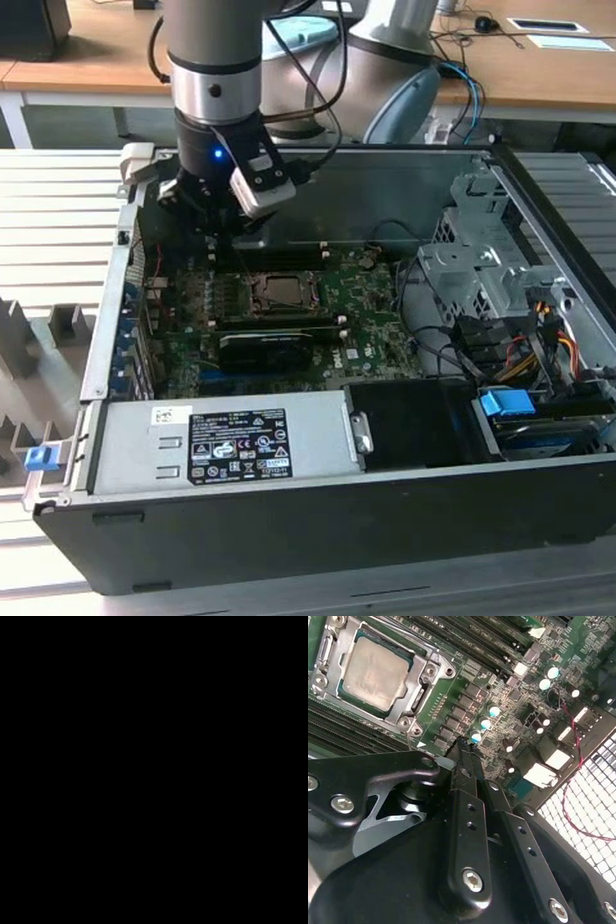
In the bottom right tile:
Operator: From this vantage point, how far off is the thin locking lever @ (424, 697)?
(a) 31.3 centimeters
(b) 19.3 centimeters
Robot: (b) 19.3 centimeters
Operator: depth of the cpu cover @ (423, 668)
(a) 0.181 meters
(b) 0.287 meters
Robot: (a) 0.181 meters
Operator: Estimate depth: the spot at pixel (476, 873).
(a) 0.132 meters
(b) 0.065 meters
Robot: (b) 0.065 meters
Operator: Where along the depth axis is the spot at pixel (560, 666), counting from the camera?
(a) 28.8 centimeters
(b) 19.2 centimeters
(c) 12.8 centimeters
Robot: (b) 19.2 centimeters
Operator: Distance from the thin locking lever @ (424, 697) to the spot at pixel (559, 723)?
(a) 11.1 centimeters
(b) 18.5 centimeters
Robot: (a) 11.1 centimeters
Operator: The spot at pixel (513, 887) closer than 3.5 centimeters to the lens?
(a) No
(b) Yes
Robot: (a) No
